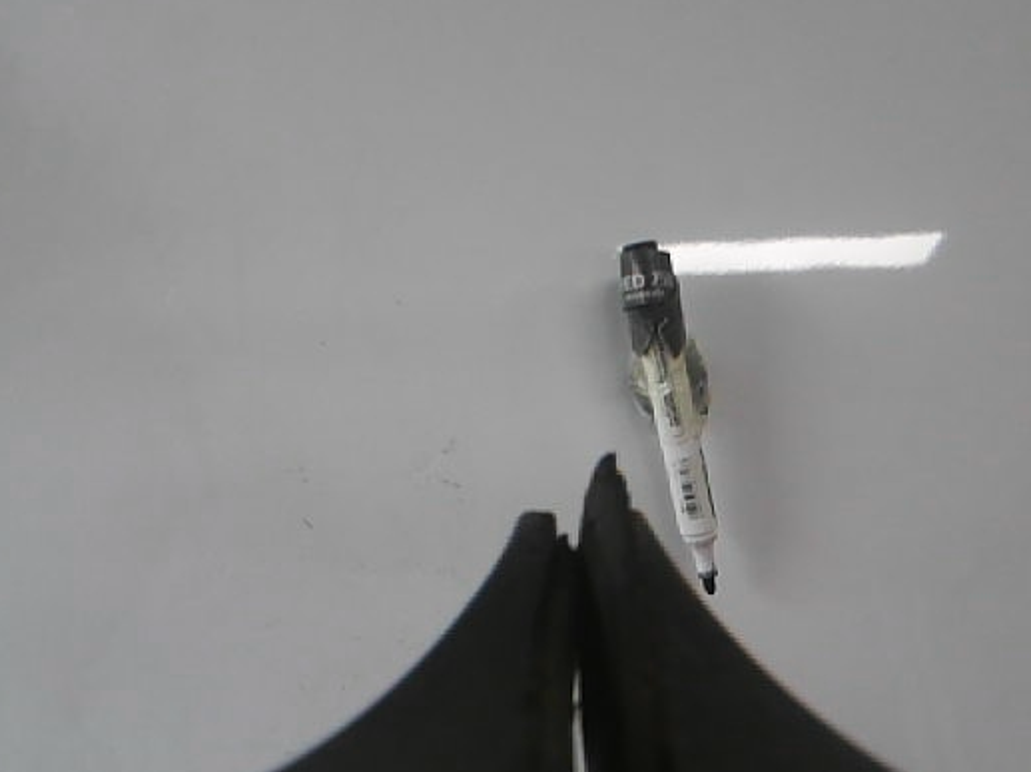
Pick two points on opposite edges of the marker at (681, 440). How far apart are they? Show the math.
Physical size ≈ 14.1 cm
Endpoints: (642, 242), (712, 592)
Size in the image = √((712 − 642)² + (592 − 242)²) = 357 px
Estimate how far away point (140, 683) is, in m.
0.398
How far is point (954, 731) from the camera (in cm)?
39.8
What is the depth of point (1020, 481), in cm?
39.0
